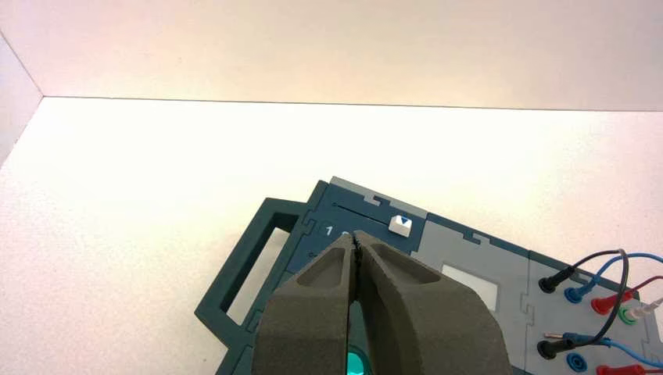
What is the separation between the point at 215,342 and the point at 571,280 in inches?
13.07

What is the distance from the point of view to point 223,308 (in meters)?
0.263

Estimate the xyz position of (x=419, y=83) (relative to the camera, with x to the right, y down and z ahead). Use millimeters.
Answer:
(136, -164, 520)

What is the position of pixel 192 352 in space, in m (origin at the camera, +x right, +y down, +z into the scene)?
(-0.129, 0.152, 0.313)

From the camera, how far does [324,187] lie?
33.1cm

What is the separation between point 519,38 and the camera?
47.5 centimetres

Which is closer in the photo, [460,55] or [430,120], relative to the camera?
[460,55]

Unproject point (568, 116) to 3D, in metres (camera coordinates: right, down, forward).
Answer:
(0.412, -0.128, 0.582)

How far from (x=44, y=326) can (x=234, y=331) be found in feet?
0.685

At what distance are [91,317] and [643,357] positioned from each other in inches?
18.97

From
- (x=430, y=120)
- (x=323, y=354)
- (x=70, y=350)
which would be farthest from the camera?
(x=430, y=120)

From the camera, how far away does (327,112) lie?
0.525 metres

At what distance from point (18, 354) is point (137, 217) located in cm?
15.4

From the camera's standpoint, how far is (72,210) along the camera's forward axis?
0.384 metres

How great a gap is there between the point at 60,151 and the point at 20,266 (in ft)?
0.517

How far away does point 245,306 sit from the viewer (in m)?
0.343

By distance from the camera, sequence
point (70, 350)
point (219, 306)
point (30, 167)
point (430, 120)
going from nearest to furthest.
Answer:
point (219, 306) → point (70, 350) → point (30, 167) → point (430, 120)

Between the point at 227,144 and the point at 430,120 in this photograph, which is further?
the point at 430,120

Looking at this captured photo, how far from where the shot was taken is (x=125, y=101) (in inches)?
19.44

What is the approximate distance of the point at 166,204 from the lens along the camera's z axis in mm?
401

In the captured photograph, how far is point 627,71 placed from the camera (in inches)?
21.08

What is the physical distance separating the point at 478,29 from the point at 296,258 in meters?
0.401

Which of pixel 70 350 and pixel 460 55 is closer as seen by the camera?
pixel 70 350
